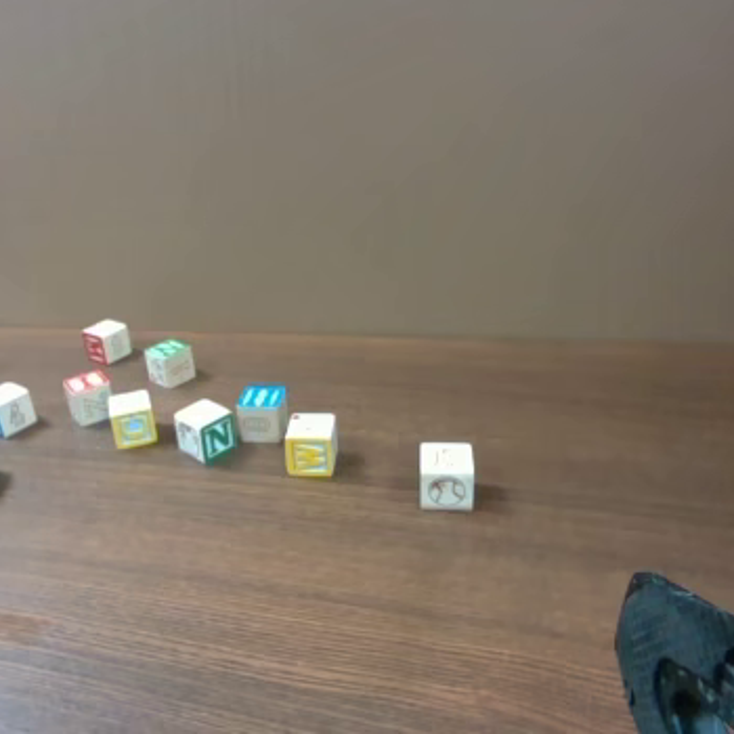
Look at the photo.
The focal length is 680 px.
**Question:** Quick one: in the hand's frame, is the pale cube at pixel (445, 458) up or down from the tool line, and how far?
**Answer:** 0.149 m down

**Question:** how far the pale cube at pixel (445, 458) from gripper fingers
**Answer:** 0.317 m

